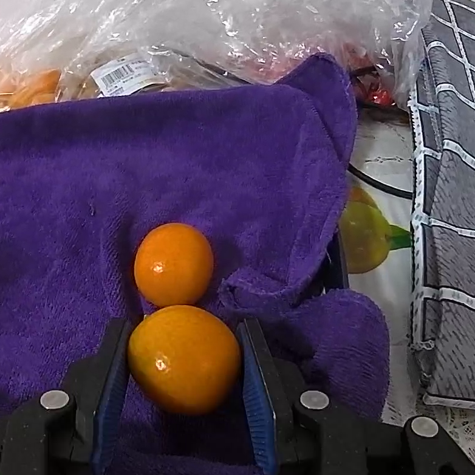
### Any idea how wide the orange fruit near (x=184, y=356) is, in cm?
3.3 centimetres

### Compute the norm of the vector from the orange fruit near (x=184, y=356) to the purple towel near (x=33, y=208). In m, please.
0.156 metres

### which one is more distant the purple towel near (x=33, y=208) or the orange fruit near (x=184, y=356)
the purple towel

